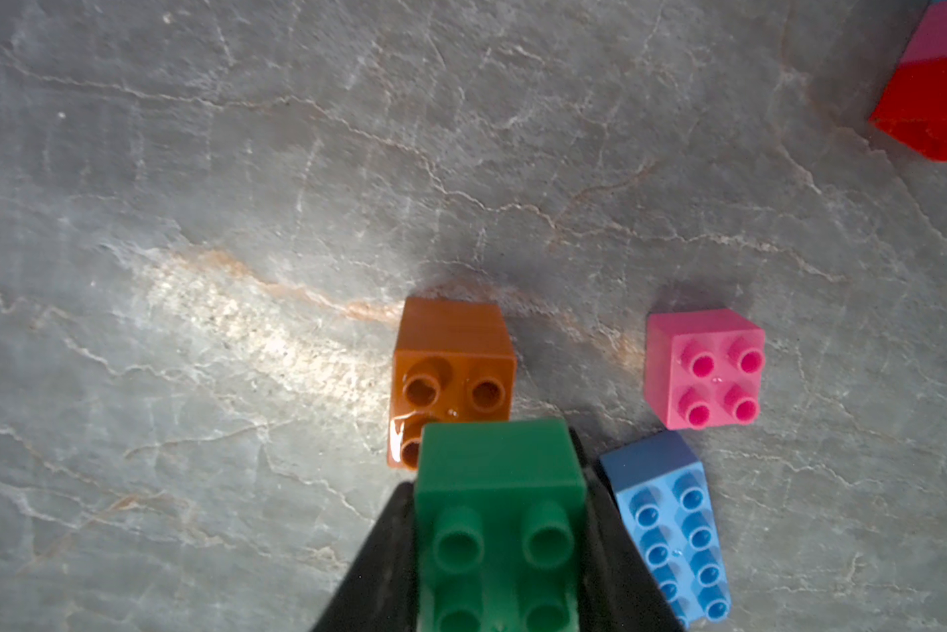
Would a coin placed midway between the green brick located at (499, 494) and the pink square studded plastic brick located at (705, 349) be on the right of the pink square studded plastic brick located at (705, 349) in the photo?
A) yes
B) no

B) no

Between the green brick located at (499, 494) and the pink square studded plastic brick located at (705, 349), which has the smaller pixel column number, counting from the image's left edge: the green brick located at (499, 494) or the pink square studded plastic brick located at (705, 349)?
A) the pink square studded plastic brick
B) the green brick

B) the green brick

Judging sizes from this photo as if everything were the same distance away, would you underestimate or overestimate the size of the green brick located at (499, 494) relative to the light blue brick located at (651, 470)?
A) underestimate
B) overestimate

B) overestimate

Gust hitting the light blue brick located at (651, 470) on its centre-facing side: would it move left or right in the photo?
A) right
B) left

A) right

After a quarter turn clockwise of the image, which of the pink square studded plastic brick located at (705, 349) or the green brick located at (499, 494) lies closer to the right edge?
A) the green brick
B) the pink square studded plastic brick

B) the pink square studded plastic brick

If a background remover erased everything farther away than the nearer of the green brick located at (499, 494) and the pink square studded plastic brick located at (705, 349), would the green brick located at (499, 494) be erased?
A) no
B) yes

A) no

